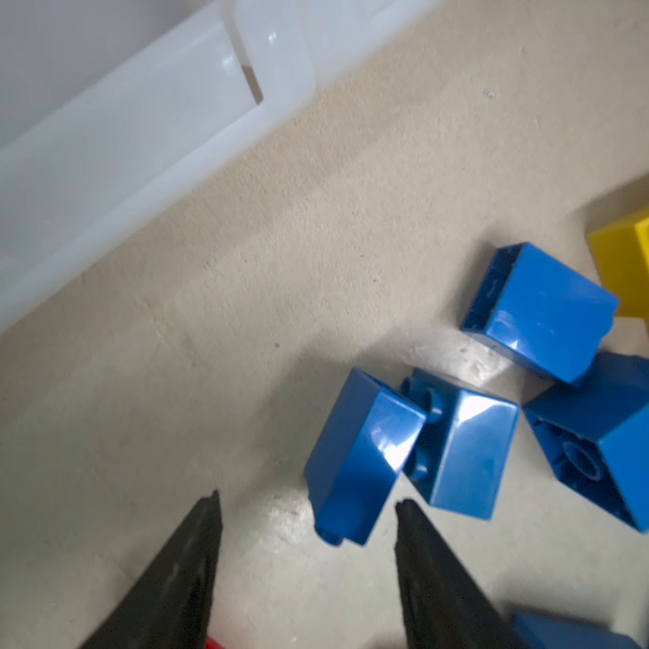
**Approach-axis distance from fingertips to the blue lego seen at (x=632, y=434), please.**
approx. 1.7 centimetres

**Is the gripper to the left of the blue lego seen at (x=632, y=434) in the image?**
yes

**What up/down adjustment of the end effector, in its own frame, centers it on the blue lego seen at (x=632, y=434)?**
up: 1.1 centimetres

